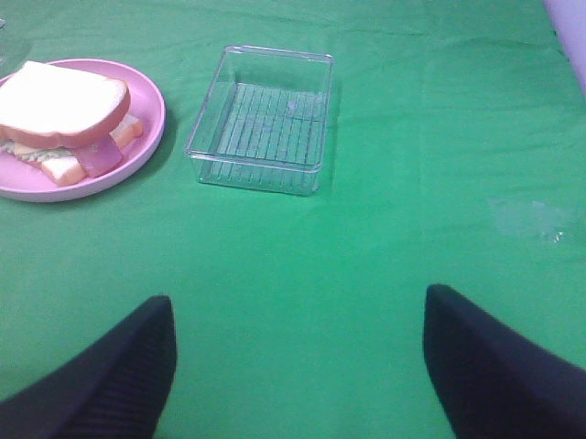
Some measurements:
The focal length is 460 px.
tool tip to the sandwich along axis = 33.6 cm
sideways move to the sandwich = left by 20.5 cm
